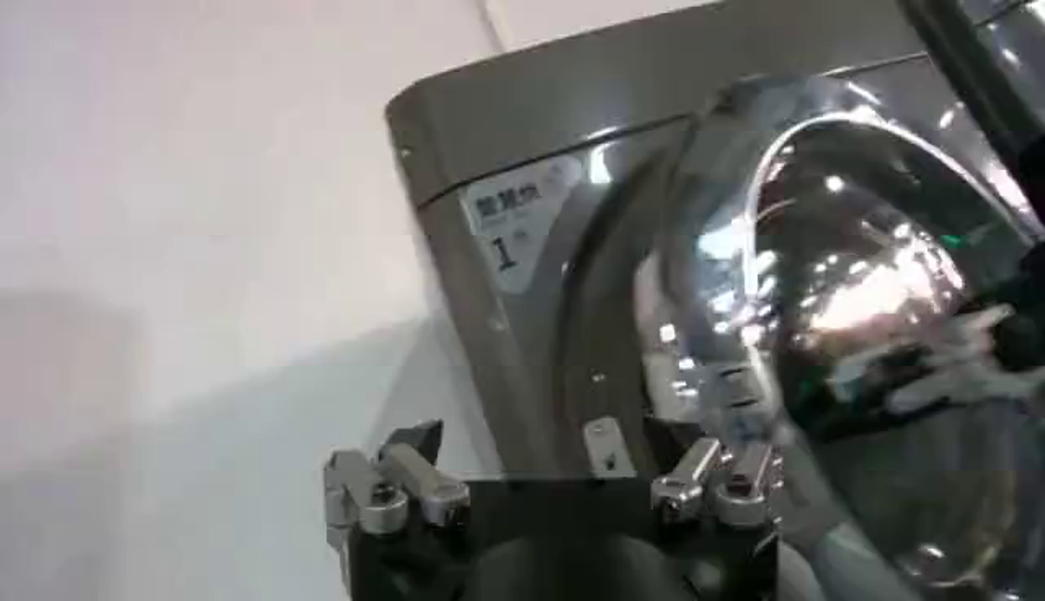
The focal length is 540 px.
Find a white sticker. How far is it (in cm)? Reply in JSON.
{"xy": [513, 203], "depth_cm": 51.7}
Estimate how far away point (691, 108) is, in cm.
59.2
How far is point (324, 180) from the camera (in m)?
1.339
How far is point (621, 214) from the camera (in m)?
0.520
